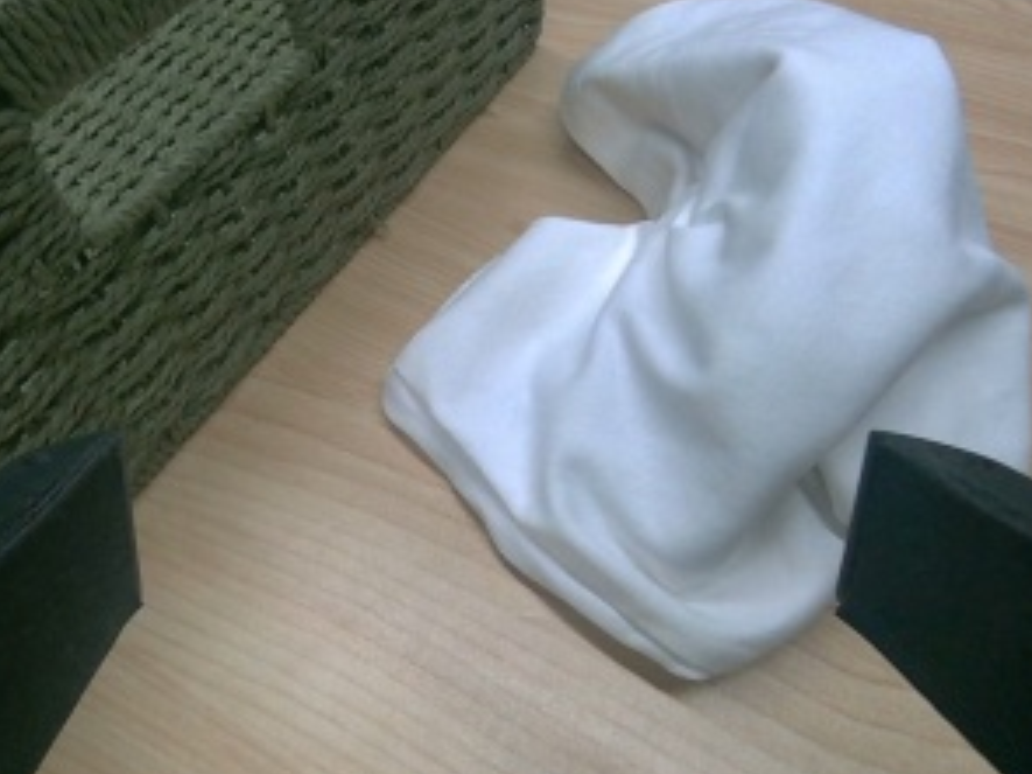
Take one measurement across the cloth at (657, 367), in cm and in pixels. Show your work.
Actual size ≈ 13.9 cm
Endpoints: (468, 503), (966, 147)
Size in pixels = √((966 - 468)² + (503 - 147)²) = 612 px
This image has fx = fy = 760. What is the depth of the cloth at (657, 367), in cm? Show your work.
Distance = focal length × actual size / size in pixels = 760 × 13.9 / 612 = 17.3 cm
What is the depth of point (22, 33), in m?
0.134
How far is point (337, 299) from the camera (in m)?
0.248
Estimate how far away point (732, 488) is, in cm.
16.5
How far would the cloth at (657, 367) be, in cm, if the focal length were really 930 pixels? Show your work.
Distance = focal length × actual size / size in pixels = 930 × 13.9 / 612 = 21.1 cm
